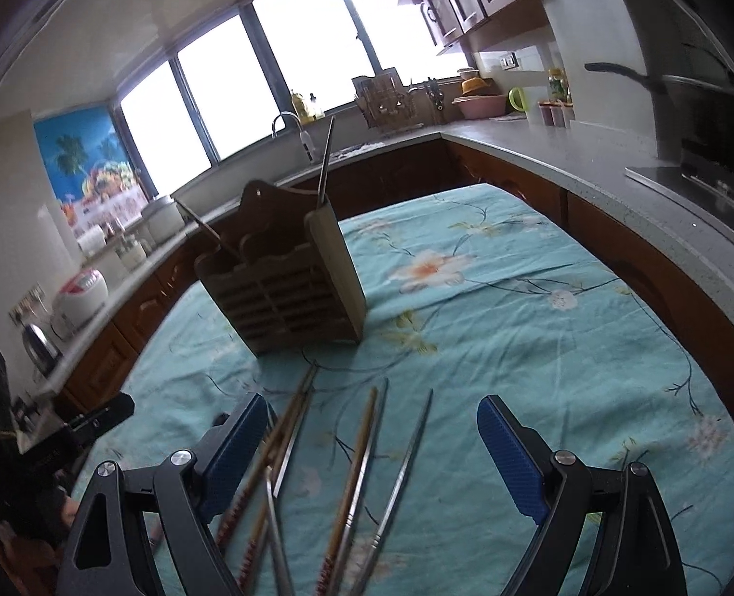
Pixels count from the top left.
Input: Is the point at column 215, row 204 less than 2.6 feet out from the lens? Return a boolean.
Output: False
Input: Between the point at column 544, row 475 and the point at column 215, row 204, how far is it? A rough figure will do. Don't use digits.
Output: Eight feet.
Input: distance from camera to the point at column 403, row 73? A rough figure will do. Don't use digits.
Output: Five feet.
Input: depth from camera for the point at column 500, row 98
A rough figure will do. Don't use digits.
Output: Four feet.
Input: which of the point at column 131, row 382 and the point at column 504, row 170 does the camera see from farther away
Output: The point at column 504, row 170.
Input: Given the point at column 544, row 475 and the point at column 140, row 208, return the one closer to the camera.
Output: The point at column 544, row 475.
